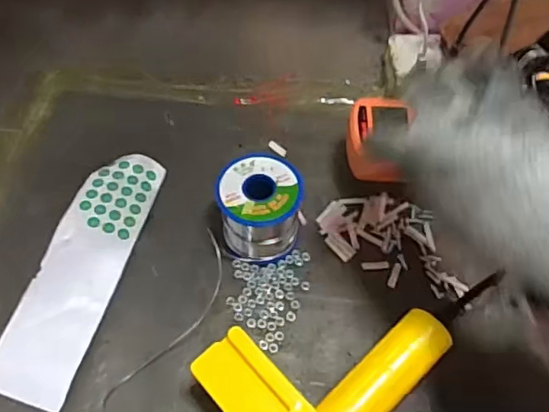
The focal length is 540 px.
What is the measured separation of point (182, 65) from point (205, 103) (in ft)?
0.213

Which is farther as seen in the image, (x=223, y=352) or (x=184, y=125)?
(x=184, y=125)

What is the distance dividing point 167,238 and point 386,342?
0.198m

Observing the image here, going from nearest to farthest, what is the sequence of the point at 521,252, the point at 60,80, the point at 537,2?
the point at 521,252 → the point at 537,2 → the point at 60,80

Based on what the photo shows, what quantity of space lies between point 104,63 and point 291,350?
364 millimetres

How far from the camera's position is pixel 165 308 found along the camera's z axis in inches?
16.47

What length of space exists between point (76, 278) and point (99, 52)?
28.3cm

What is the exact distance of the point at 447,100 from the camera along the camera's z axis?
12.65 inches

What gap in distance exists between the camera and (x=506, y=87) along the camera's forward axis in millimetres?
312

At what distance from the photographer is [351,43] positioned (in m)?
0.593

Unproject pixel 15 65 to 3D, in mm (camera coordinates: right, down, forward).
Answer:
(-280, -152, 571)

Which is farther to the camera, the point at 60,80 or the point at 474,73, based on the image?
the point at 60,80

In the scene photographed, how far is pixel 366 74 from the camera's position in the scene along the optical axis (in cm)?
56.4

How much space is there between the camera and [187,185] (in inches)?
19.19

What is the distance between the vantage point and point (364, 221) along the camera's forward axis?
1.514 ft

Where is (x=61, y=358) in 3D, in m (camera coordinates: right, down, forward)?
(-0.154, 0.110, 0.386)

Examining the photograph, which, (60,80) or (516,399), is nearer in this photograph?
(516,399)

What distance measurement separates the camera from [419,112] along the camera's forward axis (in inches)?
12.76

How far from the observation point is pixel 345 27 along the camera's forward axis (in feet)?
1.998

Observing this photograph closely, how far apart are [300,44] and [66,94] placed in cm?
25.5

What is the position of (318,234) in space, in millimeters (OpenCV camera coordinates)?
(36, 24, 458)

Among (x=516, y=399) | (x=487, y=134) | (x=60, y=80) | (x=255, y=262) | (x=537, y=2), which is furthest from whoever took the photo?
(x=60, y=80)

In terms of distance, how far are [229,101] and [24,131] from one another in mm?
205
